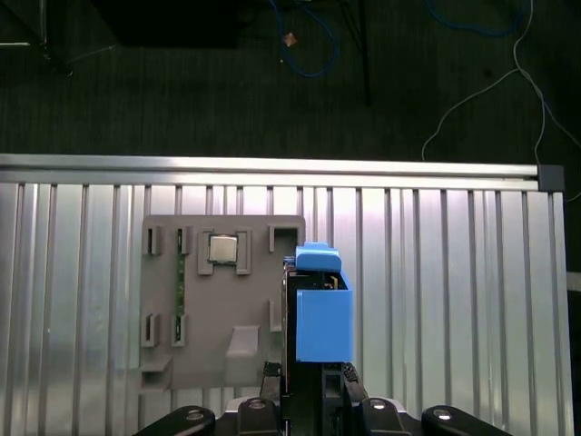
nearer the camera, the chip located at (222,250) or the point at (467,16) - The chip located at (222,250)
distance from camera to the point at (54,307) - 44.4 cm
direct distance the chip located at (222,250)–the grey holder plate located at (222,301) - 6.5 cm
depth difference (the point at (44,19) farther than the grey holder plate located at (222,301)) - 77.2 cm
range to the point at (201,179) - 46.7 cm
